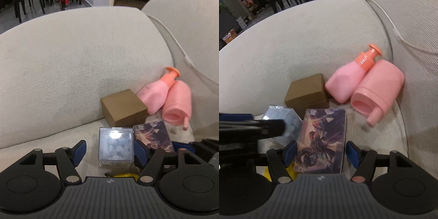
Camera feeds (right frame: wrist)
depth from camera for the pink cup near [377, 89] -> 15.4 cm
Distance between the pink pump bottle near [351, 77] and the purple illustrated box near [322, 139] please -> 10.6 cm
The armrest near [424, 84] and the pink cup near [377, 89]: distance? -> 6.5 cm
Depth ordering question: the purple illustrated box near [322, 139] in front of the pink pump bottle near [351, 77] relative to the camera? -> Yes
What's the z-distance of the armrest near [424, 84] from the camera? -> 11.9 cm
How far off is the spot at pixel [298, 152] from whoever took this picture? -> 12.3 cm
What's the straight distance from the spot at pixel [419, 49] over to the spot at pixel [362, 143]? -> 15.4 cm
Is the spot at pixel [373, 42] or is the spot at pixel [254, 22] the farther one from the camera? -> The spot at pixel [254, 22]
